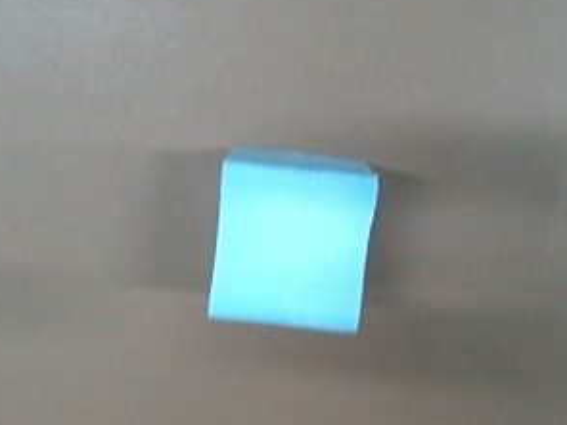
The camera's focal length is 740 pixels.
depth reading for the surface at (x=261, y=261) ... 28.0 cm
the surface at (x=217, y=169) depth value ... 33.4 cm
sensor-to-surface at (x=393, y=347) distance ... 34.8 cm
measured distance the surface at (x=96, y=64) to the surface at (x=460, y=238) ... 18.0 cm
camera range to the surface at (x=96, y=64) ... 32.5 cm
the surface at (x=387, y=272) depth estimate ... 34.2 cm
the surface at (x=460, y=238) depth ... 33.9 cm
